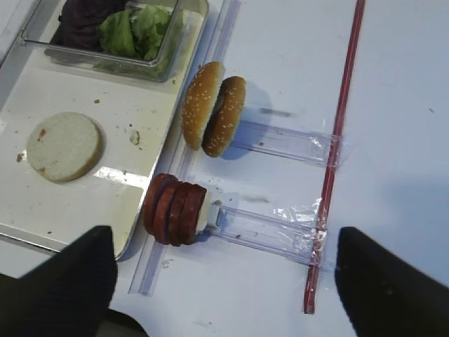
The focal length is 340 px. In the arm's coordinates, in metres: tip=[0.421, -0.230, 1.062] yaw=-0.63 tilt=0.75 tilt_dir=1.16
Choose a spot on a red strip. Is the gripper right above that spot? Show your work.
Red strip: at (330, 177)
Going straight down, the gripper lands at: (271, 273)
Error right in the image ~ 0.068 m
Error up in the image ~ 0.103 m
Image right, in the arm's axes = (cos(yaw), sin(yaw)) = (cos(-0.63), sin(-0.63)) = (0.808, -0.589)
Image up, in the arm's axes = (-sin(yaw), cos(yaw)) = (0.589, 0.808)
Move = error right * image right + error up * image up = 0.068 * (0.808, -0.589) + 0.103 * (0.589, 0.808) = (0.116, 0.043) m
New position = tip + move = (0.421, -0.230) + (0.116, 0.043) = (0.537, -0.187) m
Distance to move = sqrt(0.116**2 + 0.043**2) = 0.124 m
Lined up (within 0.02 m)? 0.124 >= 0.02, so no
